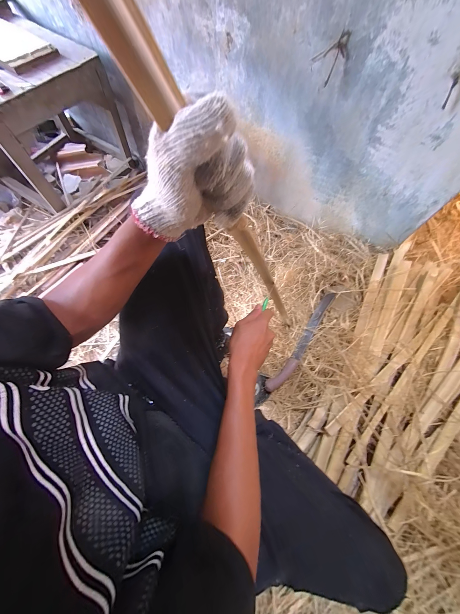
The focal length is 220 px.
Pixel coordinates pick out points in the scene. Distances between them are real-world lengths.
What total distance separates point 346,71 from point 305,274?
0.51 meters

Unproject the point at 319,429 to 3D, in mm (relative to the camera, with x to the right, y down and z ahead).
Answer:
(255, 351, 625)

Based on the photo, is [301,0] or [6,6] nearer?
[301,0]

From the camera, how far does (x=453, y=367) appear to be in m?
0.61

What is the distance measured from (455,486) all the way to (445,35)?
96.7cm

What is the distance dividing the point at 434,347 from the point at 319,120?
735 mm

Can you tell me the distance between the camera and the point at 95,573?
0.555ft

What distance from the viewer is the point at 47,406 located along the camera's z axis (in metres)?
0.23

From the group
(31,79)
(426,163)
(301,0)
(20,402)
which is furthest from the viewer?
(31,79)

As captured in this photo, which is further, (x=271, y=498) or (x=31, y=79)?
(x=31, y=79)

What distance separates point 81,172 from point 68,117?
0.28 meters

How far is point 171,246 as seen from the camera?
12.58 inches

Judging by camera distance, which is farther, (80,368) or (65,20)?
(65,20)

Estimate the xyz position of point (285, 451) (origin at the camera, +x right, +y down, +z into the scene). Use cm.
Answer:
(11.7, 30.6, 46.3)

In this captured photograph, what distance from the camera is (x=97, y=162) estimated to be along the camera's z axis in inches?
44.80

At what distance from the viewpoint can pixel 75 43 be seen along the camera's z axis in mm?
759

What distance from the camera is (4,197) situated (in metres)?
1.01

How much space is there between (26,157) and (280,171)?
2.867 feet

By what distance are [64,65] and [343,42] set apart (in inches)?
32.65

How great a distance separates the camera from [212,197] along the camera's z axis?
0.612ft

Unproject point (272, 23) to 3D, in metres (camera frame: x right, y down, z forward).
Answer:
(0.096, -0.646, 0.500)

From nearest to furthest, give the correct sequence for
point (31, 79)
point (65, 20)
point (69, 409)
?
point (69, 409) → point (31, 79) → point (65, 20)

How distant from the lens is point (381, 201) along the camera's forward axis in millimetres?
702
